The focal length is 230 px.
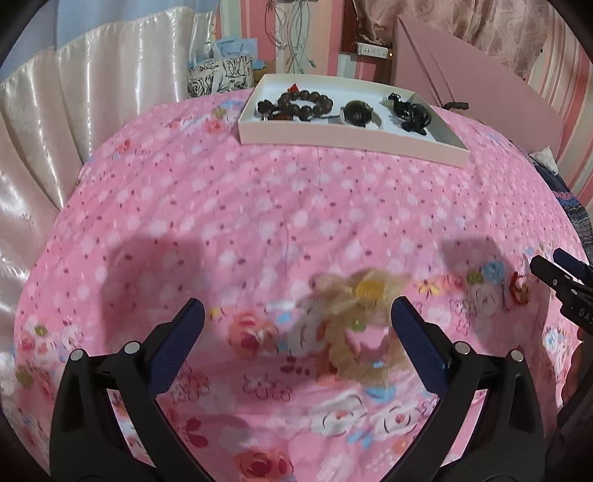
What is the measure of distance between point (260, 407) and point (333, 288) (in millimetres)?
97

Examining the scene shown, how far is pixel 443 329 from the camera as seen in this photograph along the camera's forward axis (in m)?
0.14

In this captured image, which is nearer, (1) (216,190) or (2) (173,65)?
(1) (216,190)

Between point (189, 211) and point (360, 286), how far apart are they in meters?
0.16

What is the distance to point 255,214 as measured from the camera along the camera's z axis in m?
0.20

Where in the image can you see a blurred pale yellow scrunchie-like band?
(356, 326)

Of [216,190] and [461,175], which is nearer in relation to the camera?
[216,190]

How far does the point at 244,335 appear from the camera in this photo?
0.14 m

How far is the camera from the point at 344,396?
0.12m

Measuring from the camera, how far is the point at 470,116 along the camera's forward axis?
32.99 inches

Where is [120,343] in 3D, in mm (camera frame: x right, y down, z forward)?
(-135, 82, 123)

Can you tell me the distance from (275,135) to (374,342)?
0.801 feet

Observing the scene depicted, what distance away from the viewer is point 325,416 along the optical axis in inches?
4.30

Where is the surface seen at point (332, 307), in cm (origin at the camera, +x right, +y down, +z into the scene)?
(2.3, 4.6, 14.1)

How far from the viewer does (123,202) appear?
0.18m

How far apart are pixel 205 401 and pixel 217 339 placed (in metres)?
0.05

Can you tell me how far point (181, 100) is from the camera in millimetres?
448

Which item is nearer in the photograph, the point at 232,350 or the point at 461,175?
the point at 232,350
